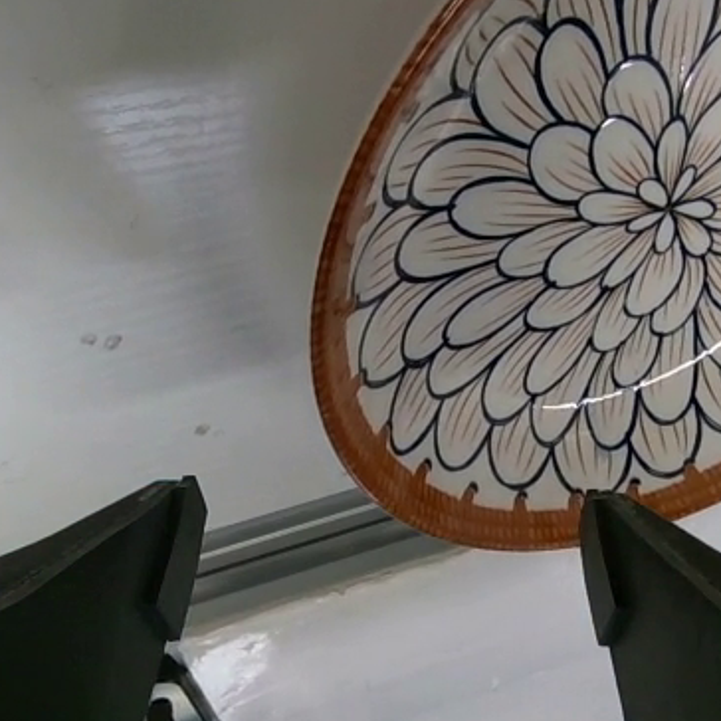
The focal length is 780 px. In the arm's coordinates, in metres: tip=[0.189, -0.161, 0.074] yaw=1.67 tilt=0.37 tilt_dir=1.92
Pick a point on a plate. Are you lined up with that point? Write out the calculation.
Plate: at (680, 191)
Spot straight below the gripper: (342, 402)
Error right in the image ≈ 0.098 m
Error up in the image ≈ 0.018 m
Image right, in the arm's axes = (cos(yaw), sin(yaw)) = (cos(1.67), sin(1.67)) = (-0.099, 0.995)
Image up, in the arm's axes = (-sin(yaw), cos(yaw)) = (-0.995, -0.099)
Move = error right * image right + error up * image up = 0.098 * (-0.099, 0.995) + 0.018 * (-0.995, -0.099) = (-0.028, 0.096) m
New position = tip + move = (0.189, -0.161) + (-0.028, 0.096) = (0.161, -0.065) m
Distance to move = sqrt((-0.028)^2 + 0.096^2) = 0.100 m
Lined up (within 0.02 m)? 0.100 >= 0.02, so no
